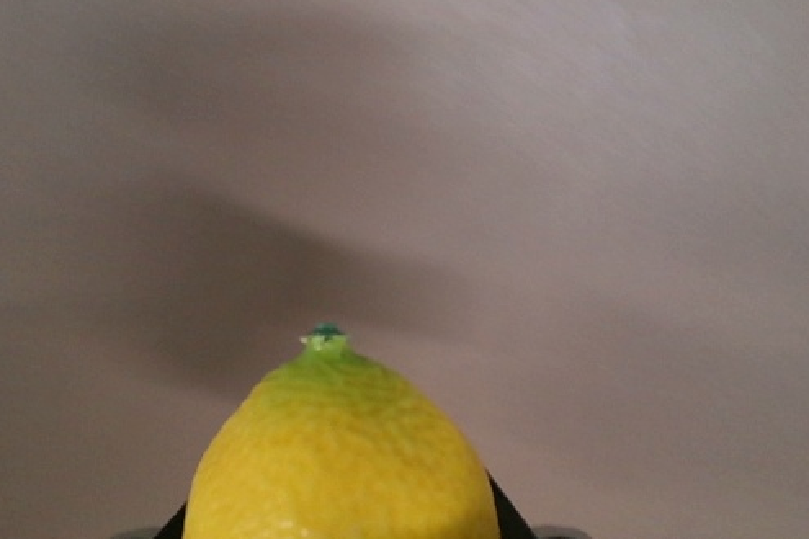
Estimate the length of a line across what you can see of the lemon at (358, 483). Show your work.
Physical size ≈ 5.2 cm
Opposite edges: (193, 483), (487, 483)
Apparent size = 487 - 193 = 294 px
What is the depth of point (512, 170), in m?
0.231
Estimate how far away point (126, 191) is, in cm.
23.5
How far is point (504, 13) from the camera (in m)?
0.215
